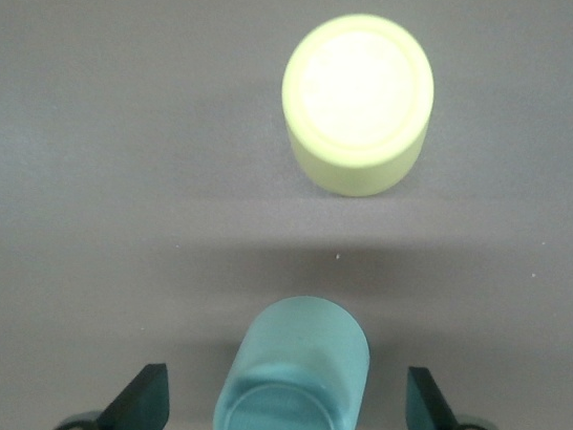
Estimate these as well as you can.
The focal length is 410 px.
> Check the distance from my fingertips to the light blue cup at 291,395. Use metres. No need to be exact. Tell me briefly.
Something like 0.01 m.
